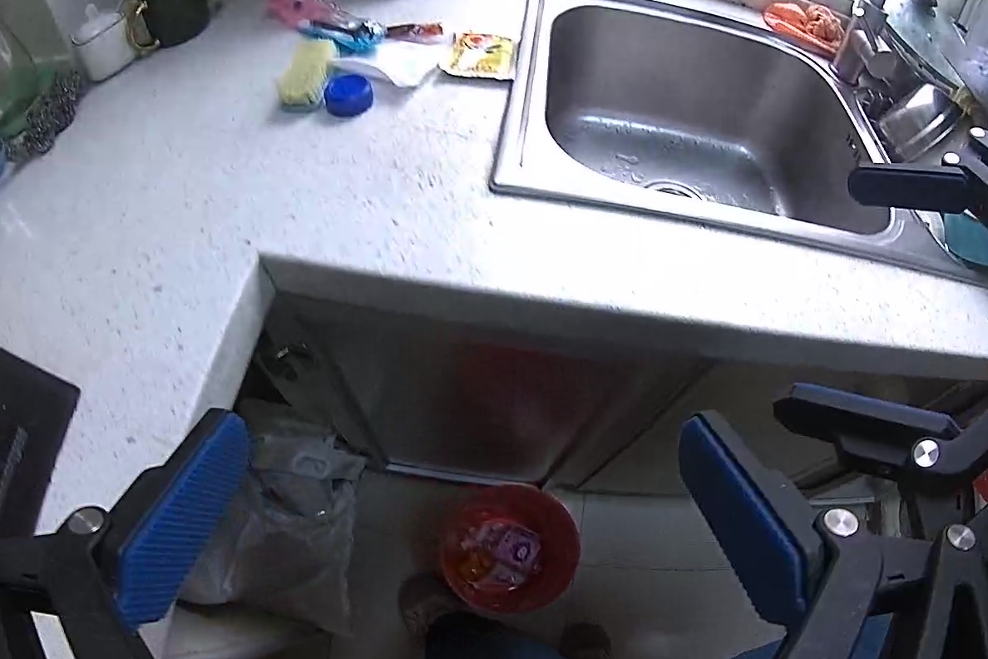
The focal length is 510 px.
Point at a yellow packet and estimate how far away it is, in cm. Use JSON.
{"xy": [478, 56], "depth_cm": 46.7}
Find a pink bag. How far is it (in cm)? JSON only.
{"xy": [295, 2], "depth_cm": 50.1}
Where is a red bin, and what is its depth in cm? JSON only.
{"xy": [507, 547], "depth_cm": 83.2}
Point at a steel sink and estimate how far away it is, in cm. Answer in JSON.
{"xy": [693, 121], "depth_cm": 66.7}
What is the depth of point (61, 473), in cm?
23.4
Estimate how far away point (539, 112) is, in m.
0.423
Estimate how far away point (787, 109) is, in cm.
57.5
